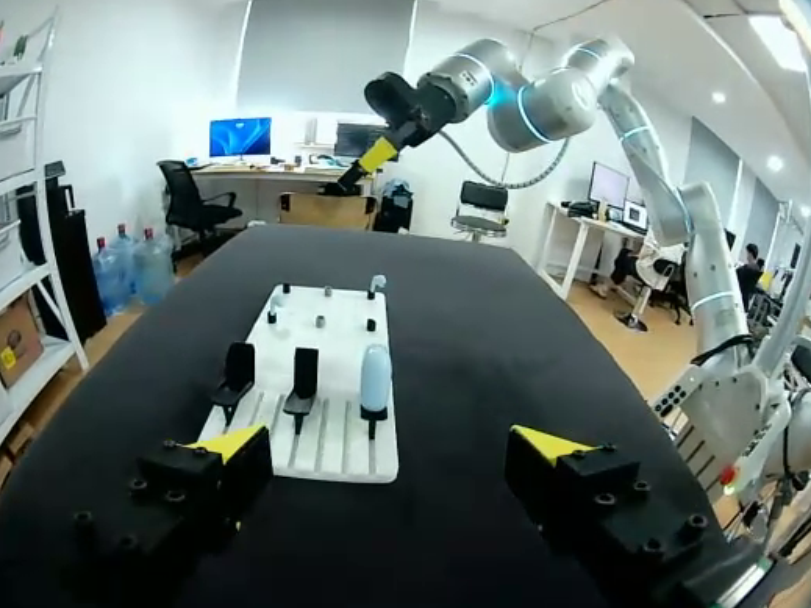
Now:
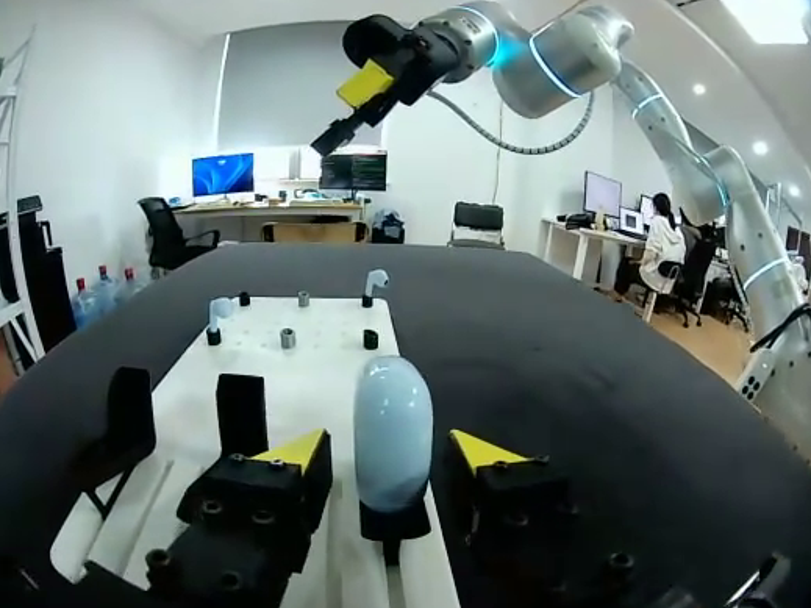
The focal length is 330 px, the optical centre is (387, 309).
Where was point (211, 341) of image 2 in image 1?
[270, 320]
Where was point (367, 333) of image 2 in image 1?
[369, 321]
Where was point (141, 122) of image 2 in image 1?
[161, 86]
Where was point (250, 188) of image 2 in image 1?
[267, 151]
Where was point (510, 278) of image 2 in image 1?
[484, 277]
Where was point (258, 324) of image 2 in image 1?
[298, 308]
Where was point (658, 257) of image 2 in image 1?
[655, 254]
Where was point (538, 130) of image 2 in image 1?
hidden
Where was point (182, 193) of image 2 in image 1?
[198, 153]
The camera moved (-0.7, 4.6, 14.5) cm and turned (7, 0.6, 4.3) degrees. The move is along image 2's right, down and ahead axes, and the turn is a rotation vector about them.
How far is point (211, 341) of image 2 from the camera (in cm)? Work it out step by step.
Match in image 1: (270, 320)
Lens distortion: too large to triangulate
Depth by eye ≈ 22.3 cm
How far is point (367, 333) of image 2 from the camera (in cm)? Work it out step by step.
Match in image 1: (369, 321)
Lens distortion: small
Without the rotation = (369, 321) rotated by (-7, -0.6, -4.3) degrees = (368, 363)
Disparity in y = 363 - 333 = 30 px
Pixels from centre = 363 - 309 = 54 px
Depth = (focal length * move down - pixels from centre * move ahead) / disparity = (330 * 4.6 - 54 * 14.5) / 30 = (1518 - 783) / 30 = 735 / 30 = 24.5 cm
